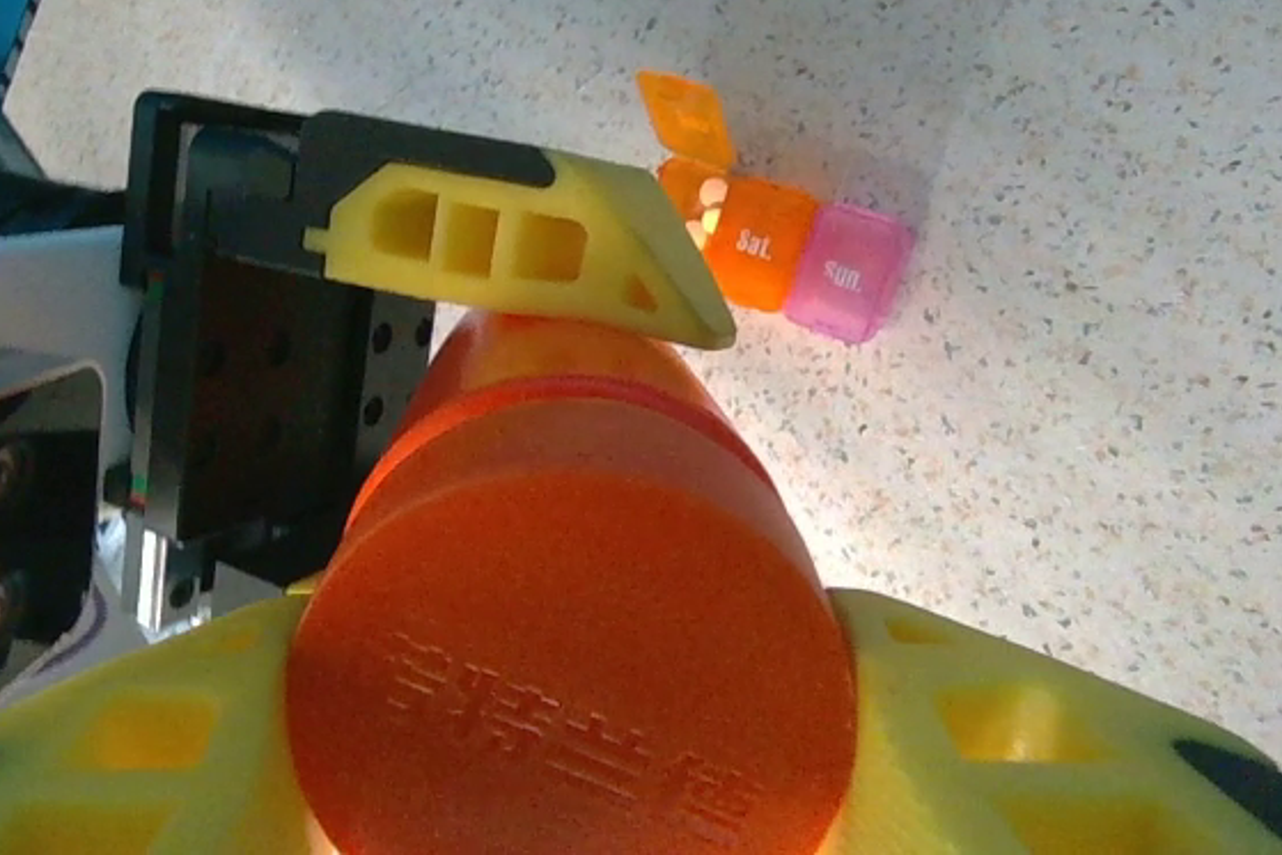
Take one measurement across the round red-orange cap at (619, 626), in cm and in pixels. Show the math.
Actual size: about 4.4 cm
Edge pixels: (301, 626), (838, 626)
Size in the image = 838 - 301 = 537 px
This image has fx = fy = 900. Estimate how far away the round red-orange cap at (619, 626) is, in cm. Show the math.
Depth = focal length * actual size / size in the image = 900 * 4.4 / 537 = 7.4 cm
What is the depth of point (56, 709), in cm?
6.7
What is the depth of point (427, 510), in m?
0.073
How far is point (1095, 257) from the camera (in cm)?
25.7
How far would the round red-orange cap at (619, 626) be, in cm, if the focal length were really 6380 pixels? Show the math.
Depth = focal length * actual size / size in the image = 6380 * 4.4 / 537 = 52.3 cm
